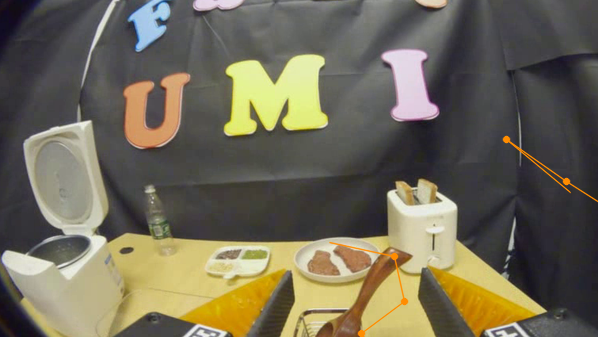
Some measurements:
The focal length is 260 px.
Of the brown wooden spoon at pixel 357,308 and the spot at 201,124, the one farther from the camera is the spot at 201,124.
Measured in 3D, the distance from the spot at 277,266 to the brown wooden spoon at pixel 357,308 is 0.371 m.
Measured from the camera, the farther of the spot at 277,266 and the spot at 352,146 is the spot at 352,146.
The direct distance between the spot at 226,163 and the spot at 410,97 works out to 0.670 m.
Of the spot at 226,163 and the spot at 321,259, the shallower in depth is the spot at 321,259.
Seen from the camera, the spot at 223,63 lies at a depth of 0.849 m.
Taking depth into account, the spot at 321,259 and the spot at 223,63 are 0.813 m apart.
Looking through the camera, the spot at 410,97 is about 0.761 m away.
